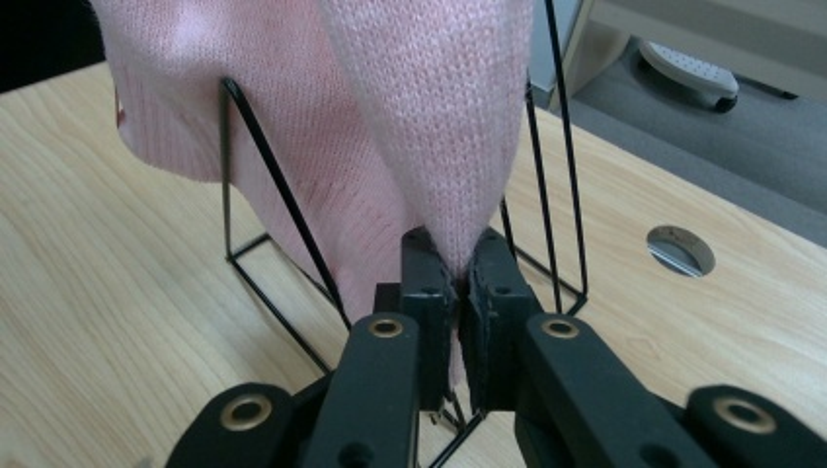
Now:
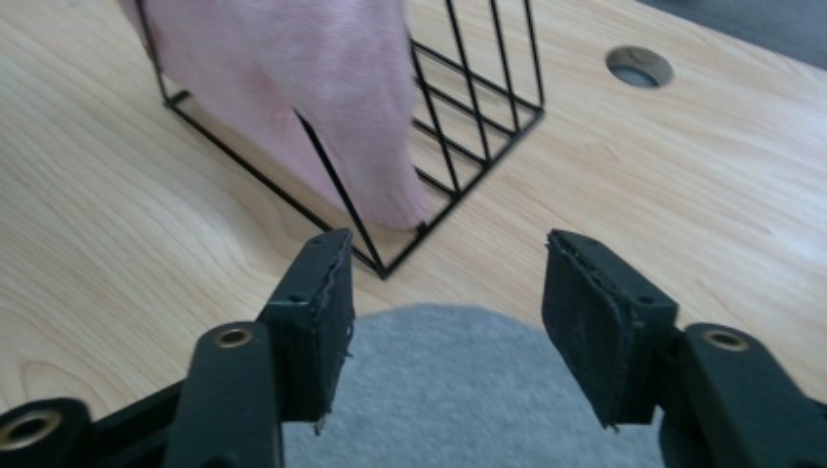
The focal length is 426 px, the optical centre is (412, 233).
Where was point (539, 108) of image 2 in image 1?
[582, 293]
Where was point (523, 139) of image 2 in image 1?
hidden
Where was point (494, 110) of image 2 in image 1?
[537, 290]
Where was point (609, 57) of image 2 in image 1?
[650, 234]
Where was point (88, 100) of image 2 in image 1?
[158, 246]
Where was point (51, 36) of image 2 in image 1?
[135, 175]
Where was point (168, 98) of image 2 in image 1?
[231, 252]
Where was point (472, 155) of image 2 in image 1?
hidden
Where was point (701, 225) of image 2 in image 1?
hidden
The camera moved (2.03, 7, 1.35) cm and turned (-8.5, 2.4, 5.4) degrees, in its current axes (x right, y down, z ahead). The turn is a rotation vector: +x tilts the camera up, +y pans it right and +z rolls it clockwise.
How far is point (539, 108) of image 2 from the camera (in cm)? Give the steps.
Same point in image 1: (582, 293)
Lens distortion: small
Corrected for the turn = (582, 293) rotated by (8.5, -2.4, -5.4) degrees = (562, 214)
Disparity in y = 214 - 108 = 106 px
Pixels from centre = 214 - 233 = -19 px
Depth = (focal length × move down - pixels from centre × move ahead) / disparity = (426 × 7 - (-19) × 1.35) / 106 = (2982 - (-25.65)) / 106 = 3007.65 / 106 = 28.4 cm
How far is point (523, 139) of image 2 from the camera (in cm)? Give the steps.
Same point in image 1: hidden, so can't triangulate
Depth by eye ≈ 26.9 cm
